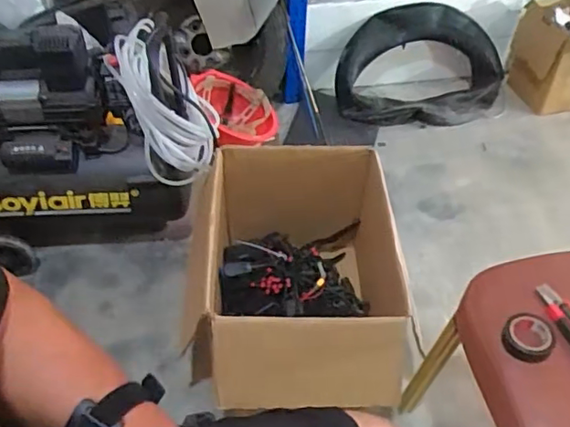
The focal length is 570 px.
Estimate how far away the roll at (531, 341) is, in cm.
64.3
